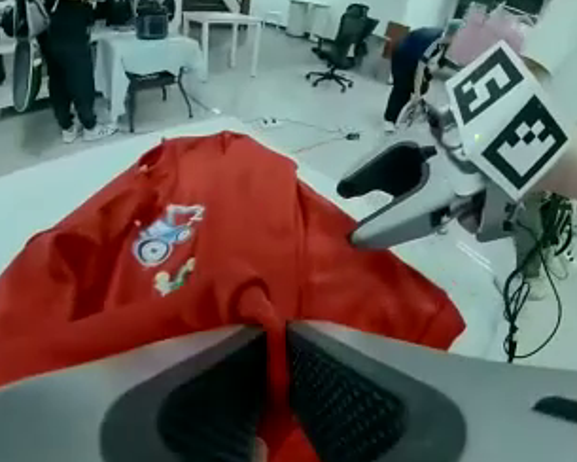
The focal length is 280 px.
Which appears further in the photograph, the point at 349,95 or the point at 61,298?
the point at 349,95

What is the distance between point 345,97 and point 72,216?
3520 millimetres

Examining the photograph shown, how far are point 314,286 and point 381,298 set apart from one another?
0.072 meters

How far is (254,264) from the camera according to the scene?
0.295 m

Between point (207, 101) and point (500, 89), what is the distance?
9.445 ft

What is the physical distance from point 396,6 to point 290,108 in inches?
128.94

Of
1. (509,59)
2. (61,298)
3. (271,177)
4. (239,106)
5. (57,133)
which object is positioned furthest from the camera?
(239,106)

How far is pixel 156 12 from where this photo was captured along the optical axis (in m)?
1.636

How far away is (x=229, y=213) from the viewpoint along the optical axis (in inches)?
13.45

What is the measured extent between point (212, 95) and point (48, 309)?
2.970m

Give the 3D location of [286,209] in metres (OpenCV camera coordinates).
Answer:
(-0.002, -0.027, 0.354)

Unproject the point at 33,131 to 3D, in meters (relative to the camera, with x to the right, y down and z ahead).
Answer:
(-2.113, -0.736, 1.755)

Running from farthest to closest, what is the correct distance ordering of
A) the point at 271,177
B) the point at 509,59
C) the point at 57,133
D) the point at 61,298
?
the point at 57,133 > the point at 271,177 > the point at 61,298 > the point at 509,59

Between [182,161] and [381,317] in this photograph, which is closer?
[381,317]

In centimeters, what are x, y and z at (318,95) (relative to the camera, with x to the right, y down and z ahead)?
(37.6, -161.6, 315.2)

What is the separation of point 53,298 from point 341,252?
0.303 metres

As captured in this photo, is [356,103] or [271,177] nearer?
[271,177]

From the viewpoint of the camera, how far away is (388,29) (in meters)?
4.018

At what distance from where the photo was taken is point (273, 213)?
346 mm

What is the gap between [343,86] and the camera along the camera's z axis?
3435 mm

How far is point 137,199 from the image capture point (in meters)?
0.320

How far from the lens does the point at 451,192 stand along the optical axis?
196mm

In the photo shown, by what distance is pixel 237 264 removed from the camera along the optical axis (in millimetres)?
292
